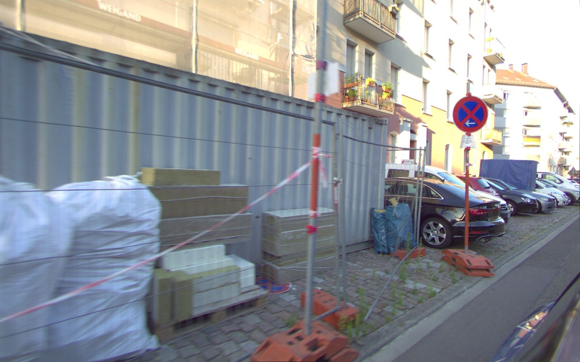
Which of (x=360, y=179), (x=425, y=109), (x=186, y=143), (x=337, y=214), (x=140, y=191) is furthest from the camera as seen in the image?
(x=425, y=109)

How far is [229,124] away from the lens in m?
3.87

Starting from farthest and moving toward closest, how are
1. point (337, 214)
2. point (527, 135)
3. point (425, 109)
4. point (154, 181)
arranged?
point (527, 135)
point (425, 109)
point (337, 214)
point (154, 181)

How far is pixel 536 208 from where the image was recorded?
1150 centimetres

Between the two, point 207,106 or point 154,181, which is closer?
point 154,181

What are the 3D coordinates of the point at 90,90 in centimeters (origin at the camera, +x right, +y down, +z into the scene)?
(-187, -80, 287)

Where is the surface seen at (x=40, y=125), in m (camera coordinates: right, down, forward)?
(-2.17, -0.45, 2.65)

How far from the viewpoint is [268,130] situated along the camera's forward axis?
4246 mm

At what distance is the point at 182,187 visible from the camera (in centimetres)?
304

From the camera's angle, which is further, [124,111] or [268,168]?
[268,168]

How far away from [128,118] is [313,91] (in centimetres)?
202

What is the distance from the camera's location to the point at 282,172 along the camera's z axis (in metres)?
4.44

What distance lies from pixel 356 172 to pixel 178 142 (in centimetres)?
340

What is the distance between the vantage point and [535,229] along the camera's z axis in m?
8.49

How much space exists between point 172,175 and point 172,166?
455mm

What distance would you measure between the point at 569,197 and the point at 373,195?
16256mm

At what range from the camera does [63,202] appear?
2168 millimetres

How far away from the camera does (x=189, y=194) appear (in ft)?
9.93

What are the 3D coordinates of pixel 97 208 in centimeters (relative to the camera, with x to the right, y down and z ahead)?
(-135, 22, 214)

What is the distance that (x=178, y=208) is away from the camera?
2903mm

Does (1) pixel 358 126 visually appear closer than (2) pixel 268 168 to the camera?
No

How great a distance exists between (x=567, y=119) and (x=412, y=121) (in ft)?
193

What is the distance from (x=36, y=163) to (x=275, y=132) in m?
2.71
